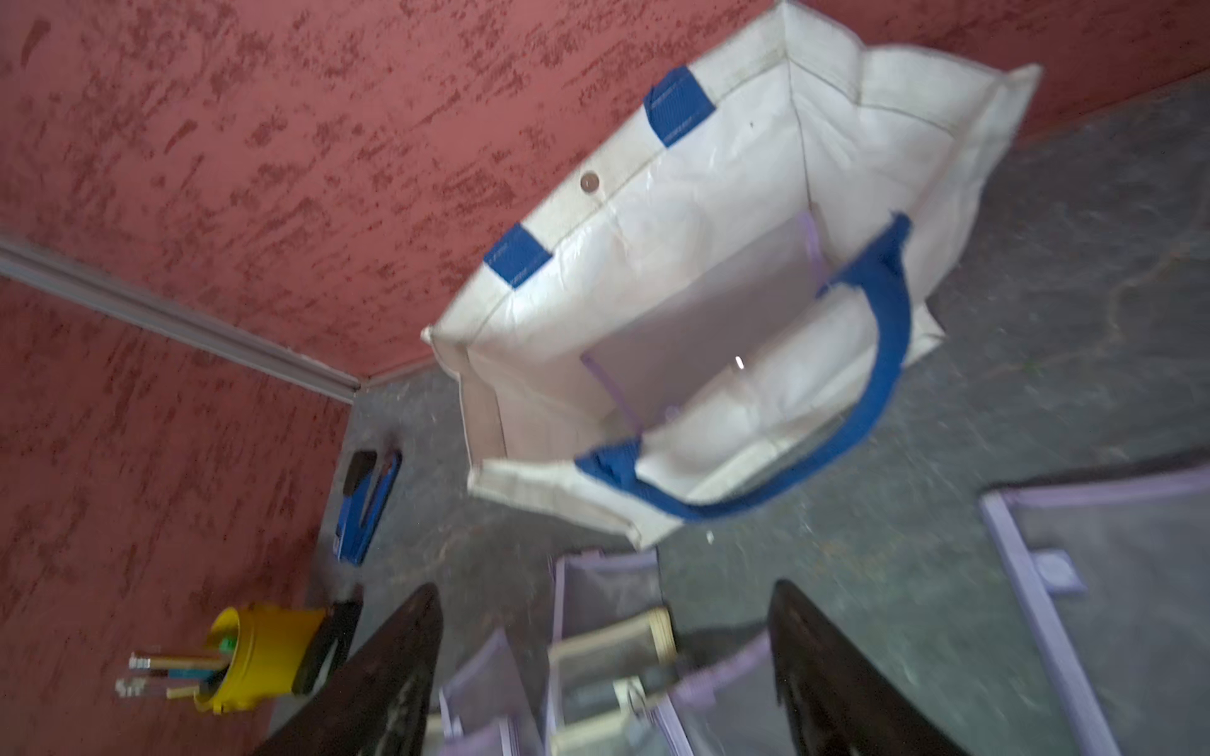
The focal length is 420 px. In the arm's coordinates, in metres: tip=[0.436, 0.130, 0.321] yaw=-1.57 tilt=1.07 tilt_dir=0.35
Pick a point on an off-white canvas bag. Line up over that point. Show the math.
Off-white canvas bag: at (720, 215)
Going straight down, the gripper lands at: (816, 619)
Error right in the image ≈ 0.009 m (measured in the arm's xy plane; from this camera angle, the point appears left of the landing spot)
Error up in the image ≈ 0.263 m
Image right, in the arm's axes = (cos(yaw), sin(yaw)) = (cos(-1.57), sin(-1.57)) = (0.001, -1.000)
Image up, in the arm's axes = (-sin(yaw), cos(yaw)) = (1.000, 0.001)
Move = error right × image right + error up × image up = 0.009 × (0.001, -1.000) + 0.263 × (1.000, 0.001) = (0.263, -0.009) m
New position = tip + move = (0.436, 0.130) + (0.263, -0.009) = (0.699, 0.121) m
Distance to move = √(0.263² + (-0.009)²) = 0.263 m
Lined up before the move (within 0.02 m)? 0.263 ≥ 0.02, so no
